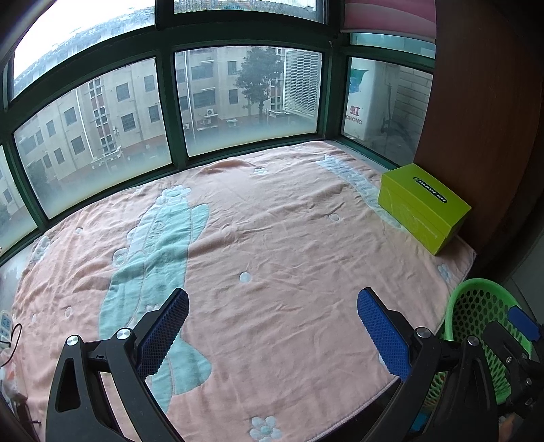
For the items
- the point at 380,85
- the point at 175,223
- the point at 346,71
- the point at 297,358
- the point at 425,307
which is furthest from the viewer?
the point at 380,85

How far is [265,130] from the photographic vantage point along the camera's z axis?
2.402 ft

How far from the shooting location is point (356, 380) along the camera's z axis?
20.4 centimetres

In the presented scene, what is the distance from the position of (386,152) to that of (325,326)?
3.692 feet

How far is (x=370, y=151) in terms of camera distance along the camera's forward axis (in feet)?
2.350

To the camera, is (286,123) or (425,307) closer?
(425,307)

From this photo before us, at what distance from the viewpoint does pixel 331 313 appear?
0.282 meters

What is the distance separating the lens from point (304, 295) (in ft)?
1.008

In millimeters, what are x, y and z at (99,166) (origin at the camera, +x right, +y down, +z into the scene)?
(-560, -212, 483)

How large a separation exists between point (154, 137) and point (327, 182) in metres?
0.550

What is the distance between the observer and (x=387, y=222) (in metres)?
0.428

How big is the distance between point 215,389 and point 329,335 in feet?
0.559

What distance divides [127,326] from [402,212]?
0.587 m

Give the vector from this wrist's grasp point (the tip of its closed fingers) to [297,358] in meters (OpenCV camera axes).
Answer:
(0.034, 0.131, 0.104)

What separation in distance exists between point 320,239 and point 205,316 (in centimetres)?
24.7

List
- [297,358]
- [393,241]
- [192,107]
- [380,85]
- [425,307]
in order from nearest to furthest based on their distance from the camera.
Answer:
1. [297,358]
2. [425,307]
3. [393,241]
4. [192,107]
5. [380,85]

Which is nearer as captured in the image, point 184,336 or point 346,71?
point 184,336

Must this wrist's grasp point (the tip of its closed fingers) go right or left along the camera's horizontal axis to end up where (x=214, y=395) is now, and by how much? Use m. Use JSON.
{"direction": "left", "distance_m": 0.071}

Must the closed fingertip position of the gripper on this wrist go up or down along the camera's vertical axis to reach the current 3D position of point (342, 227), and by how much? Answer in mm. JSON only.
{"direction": "up", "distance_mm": 43}

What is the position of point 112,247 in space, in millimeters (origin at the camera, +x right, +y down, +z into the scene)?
(-361, 37, 374)

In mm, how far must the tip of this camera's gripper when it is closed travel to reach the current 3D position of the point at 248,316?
178

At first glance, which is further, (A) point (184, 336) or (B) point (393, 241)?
(B) point (393, 241)

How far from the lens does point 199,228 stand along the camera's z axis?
42.1cm

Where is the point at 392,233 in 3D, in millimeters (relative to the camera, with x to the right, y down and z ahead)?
(262, 5, 400)

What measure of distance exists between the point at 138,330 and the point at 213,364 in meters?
0.210

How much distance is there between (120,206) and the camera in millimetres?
483

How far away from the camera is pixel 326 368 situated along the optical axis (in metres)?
0.222
